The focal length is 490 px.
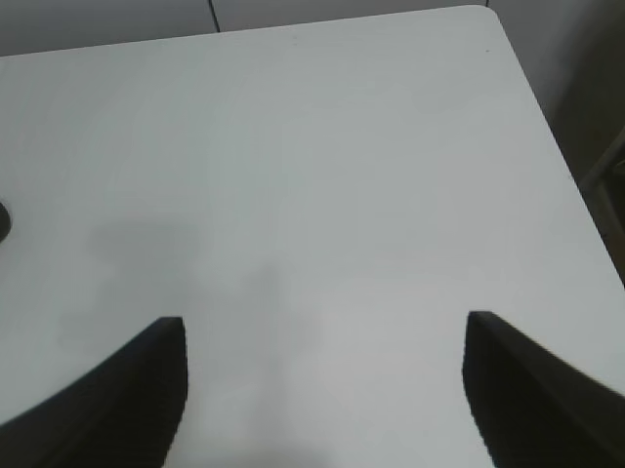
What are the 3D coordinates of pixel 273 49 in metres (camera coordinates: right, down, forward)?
(-0.044, -0.191, 0.555)

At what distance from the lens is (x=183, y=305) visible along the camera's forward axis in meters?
0.380

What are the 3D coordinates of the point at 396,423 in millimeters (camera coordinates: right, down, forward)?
(55, 136, 323)

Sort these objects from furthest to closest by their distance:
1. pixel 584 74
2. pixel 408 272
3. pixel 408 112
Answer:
pixel 584 74
pixel 408 112
pixel 408 272

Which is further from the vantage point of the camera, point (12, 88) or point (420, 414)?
point (12, 88)

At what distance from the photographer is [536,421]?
0.280 feet

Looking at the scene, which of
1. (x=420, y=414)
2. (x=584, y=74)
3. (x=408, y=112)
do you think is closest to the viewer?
(x=420, y=414)

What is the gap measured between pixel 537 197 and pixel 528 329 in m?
0.123

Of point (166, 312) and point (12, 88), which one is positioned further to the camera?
point (12, 88)

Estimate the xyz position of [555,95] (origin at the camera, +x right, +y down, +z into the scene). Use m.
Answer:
(0.385, -0.195, 0.784)

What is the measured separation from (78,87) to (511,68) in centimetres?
46.2

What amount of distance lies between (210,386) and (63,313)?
13.5 centimetres

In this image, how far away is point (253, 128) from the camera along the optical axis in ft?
1.594

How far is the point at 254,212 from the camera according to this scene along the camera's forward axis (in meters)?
0.428

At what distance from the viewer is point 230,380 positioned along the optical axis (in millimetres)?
346

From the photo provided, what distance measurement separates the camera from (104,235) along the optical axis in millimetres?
422

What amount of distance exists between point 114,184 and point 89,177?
0.090 ft

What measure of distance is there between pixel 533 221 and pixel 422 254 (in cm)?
9.8

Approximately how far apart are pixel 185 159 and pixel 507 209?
0.295 meters

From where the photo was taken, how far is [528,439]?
8.9cm

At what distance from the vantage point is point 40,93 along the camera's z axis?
1.747ft

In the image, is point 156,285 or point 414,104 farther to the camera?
point 414,104

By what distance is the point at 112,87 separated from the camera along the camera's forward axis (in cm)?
53.3
